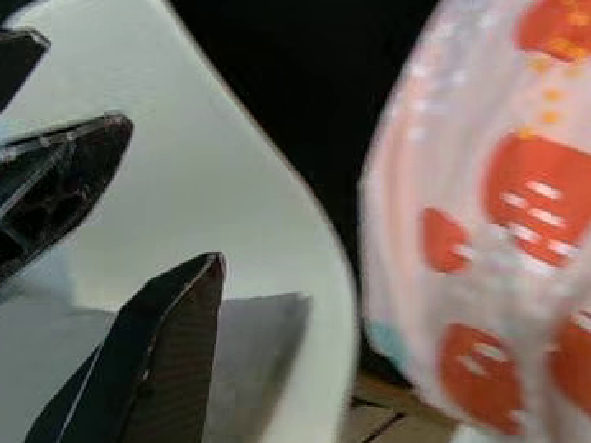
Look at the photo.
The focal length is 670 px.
Question: Report the depth value at the surface at x=502, y=140. Roughly is fine.
Answer: 16 inches

Question: how much behind the surface at x=456, y=37 is the surface at x=195, y=61
Roughly is fine.
Answer: 5 inches

Question: Going by depth from the camera, is the surface at x=252, y=157 the nearer one relative to the surface at x=509, y=218?
Answer: no

Question: depth from camera for the surface at x=165, y=330
Roughly is fine.
Answer: 3 inches

Question: Please report the distance between the lens and the surface at x=316, y=415. Roughly is fine.
Answer: 23 inches

